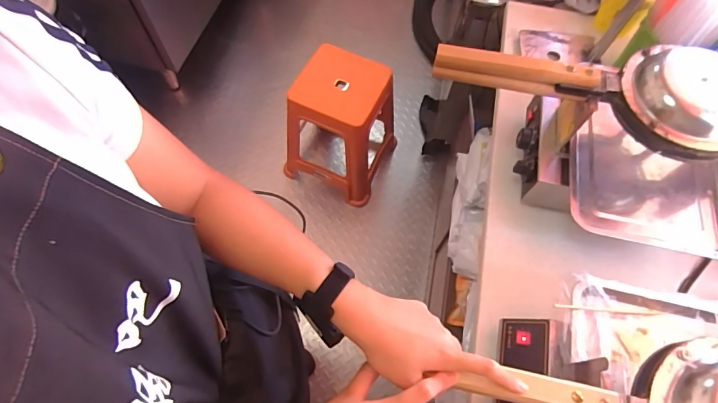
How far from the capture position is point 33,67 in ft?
0.721

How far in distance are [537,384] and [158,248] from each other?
380mm

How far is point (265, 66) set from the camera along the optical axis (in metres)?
1.890

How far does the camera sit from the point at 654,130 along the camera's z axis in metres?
0.557

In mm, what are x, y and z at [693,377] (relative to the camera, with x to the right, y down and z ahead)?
(356, 188, 429)

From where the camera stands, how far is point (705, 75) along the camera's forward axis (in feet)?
1.819

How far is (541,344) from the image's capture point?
1.883 feet

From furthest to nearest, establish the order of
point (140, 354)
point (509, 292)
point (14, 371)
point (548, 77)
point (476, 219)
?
point (476, 219)
point (509, 292)
point (548, 77)
point (140, 354)
point (14, 371)

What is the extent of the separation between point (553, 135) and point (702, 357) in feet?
1.277

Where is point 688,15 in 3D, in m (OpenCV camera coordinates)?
(0.571, -0.322, 0.699)

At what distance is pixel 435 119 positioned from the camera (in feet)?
5.641

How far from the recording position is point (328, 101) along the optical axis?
4.212ft

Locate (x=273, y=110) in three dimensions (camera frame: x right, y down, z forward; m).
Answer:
(-0.380, -0.405, 1.785)

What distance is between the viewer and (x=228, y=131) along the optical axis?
180.7 centimetres

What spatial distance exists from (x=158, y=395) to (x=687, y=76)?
72.2 centimetres

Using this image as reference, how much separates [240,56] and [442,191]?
1142 mm

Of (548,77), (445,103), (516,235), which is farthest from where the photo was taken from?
(445,103)

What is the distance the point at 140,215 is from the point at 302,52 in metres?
1.816

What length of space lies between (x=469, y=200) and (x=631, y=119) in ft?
1.573

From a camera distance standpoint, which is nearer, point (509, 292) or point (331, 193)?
point (509, 292)

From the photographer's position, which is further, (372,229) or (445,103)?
(445,103)

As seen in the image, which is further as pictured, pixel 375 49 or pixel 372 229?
pixel 375 49

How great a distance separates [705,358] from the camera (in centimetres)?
43.5
